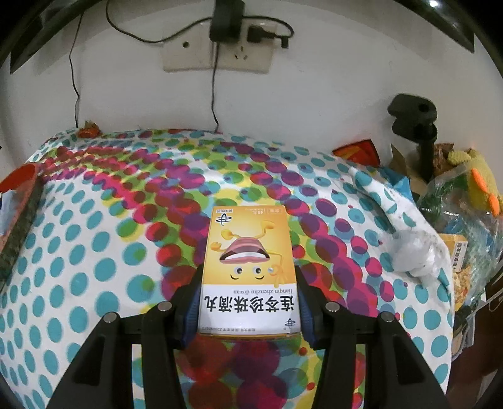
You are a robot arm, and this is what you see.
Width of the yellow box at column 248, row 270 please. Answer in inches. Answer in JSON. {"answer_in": 2.0}
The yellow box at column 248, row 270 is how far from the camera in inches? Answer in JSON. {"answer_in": 4.0}
